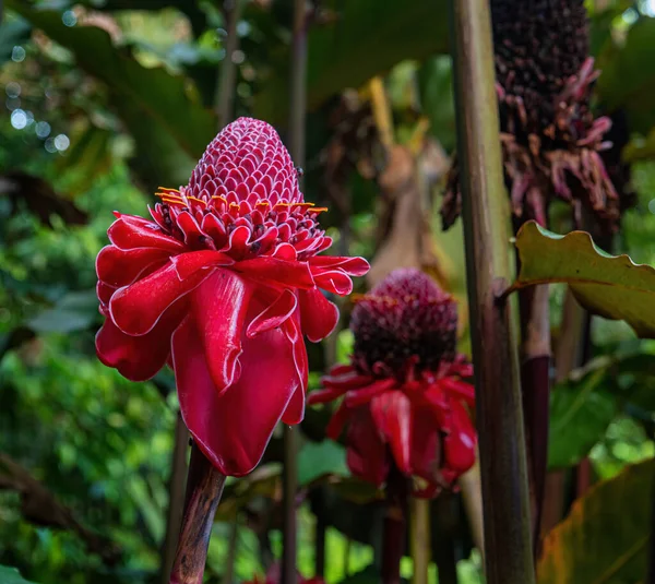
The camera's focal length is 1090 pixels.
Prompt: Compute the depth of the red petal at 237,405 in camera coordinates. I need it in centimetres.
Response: 50.5 centimetres

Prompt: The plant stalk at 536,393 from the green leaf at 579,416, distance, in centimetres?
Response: 21.0 centimetres

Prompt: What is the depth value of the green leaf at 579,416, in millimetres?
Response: 892 millimetres

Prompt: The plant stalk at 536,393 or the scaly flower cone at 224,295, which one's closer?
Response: The scaly flower cone

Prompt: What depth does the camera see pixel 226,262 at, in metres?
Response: 0.527 metres

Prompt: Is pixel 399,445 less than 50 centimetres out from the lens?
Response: No

